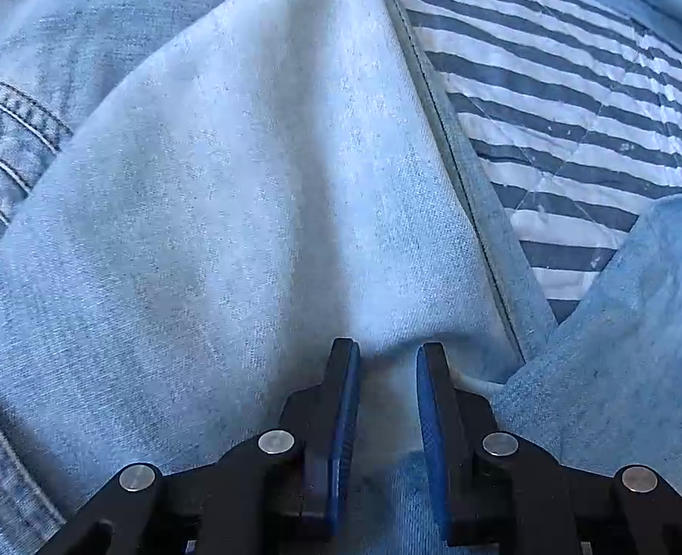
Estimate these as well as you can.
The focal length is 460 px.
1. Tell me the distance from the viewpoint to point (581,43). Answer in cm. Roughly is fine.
approximately 19 centimeters
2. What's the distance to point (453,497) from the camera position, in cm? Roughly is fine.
approximately 7 centimeters
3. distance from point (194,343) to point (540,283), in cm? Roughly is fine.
approximately 12 centimeters
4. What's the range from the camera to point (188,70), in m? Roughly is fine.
approximately 0.11 meters
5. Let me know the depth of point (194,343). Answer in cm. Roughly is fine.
approximately 11 centimeters
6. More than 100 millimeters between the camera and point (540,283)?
yes
